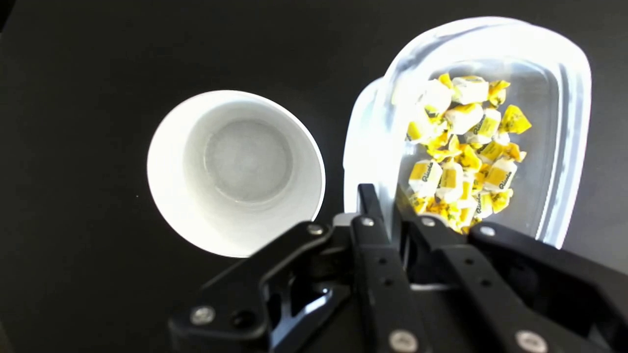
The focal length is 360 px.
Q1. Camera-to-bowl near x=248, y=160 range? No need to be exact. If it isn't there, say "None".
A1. 396 millimeters.

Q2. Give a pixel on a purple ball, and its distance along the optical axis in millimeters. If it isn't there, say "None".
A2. None

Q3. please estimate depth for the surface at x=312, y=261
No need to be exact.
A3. Around 115 millimeters.

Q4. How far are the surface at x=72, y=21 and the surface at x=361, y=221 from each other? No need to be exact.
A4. The distance is about 389 millimeters.

